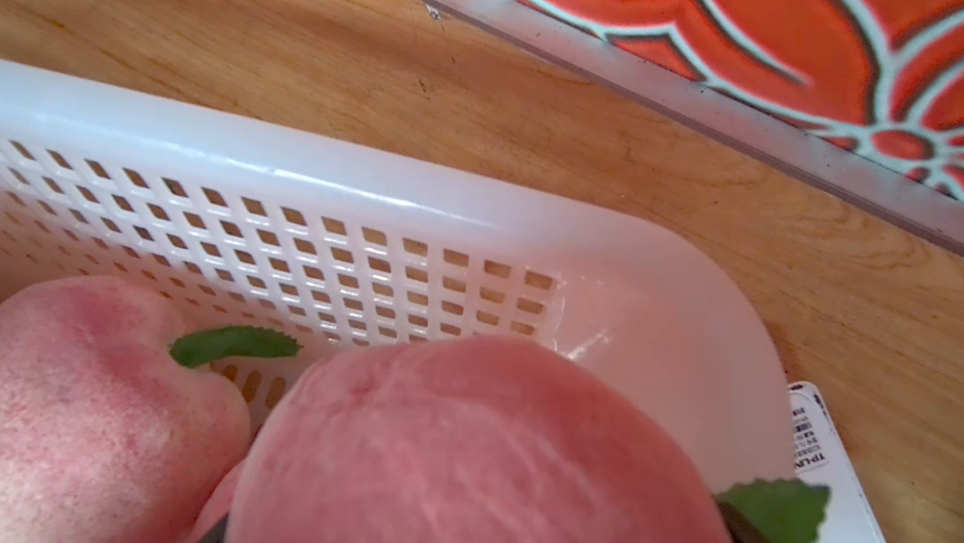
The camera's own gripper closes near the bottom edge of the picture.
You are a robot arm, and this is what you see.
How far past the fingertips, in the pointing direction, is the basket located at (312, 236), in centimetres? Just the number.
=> 6.4
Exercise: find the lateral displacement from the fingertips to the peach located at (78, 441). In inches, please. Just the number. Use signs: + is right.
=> -3.8
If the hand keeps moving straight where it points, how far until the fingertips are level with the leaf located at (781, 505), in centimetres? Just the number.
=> 0.7
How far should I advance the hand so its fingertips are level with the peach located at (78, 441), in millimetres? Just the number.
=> 33
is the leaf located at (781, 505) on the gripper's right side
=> Yes
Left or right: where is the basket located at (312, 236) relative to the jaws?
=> left
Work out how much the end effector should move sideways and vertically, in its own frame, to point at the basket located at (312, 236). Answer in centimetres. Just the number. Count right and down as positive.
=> -4.4, -2.1
